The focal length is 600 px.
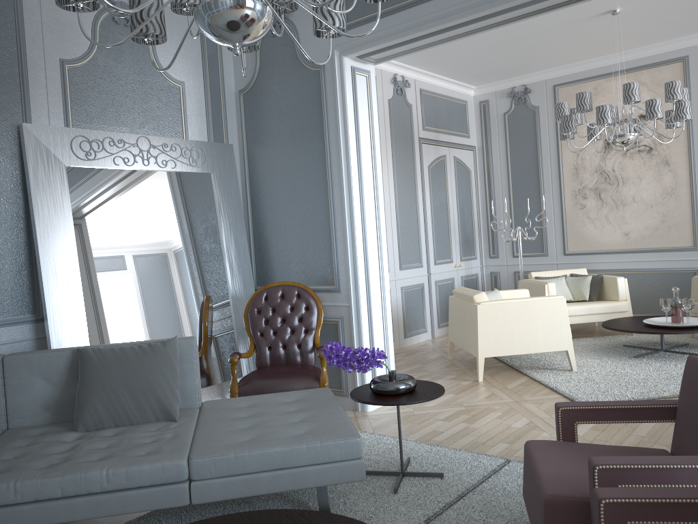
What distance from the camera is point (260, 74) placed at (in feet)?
13.6

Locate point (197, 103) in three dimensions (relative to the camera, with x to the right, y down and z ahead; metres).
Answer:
(-1.02, -1.00, 4.07)

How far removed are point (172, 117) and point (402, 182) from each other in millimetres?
2631

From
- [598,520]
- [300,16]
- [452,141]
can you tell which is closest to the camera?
[598,520]

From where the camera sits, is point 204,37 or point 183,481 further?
point 204,37

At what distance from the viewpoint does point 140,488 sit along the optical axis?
2.00 meters

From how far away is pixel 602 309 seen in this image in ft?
18.1

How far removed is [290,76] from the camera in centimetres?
398

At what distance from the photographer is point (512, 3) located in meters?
3.02

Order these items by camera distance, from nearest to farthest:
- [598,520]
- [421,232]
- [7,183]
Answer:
[598,520] < [7,183] < [421,232]

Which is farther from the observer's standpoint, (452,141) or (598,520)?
(452,141)

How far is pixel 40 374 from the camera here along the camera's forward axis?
2.58 m

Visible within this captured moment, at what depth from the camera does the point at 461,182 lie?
6836mm

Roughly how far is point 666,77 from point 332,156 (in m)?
3.92

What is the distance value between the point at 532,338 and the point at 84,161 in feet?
10.4

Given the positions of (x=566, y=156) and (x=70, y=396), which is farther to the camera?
(x=566, y=156)

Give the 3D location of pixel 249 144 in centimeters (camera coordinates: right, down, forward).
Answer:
(-70, -75, 427)

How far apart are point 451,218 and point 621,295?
191 cm

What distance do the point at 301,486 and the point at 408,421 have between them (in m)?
1.49

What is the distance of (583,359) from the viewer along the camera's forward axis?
4.72m

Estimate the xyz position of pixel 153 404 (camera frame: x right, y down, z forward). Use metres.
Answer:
(-0.80, 0.63, 2.46)

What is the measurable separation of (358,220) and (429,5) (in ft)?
4.23

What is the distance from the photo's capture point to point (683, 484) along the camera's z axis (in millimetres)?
1463
